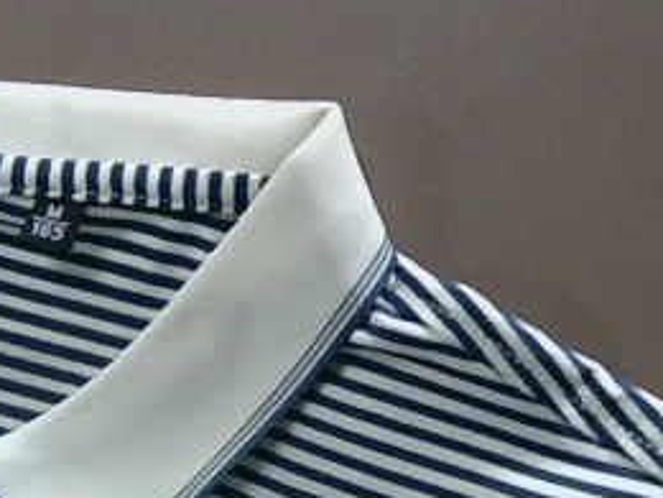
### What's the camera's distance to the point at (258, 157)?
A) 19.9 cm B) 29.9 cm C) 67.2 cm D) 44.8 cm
B

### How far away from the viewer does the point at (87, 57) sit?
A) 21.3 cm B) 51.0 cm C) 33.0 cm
C

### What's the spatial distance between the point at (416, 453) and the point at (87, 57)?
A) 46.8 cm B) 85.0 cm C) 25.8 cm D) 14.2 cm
D

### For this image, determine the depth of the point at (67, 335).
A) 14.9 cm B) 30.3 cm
B

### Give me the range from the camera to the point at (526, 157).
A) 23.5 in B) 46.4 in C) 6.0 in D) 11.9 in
D

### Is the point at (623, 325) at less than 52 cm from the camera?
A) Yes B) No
A

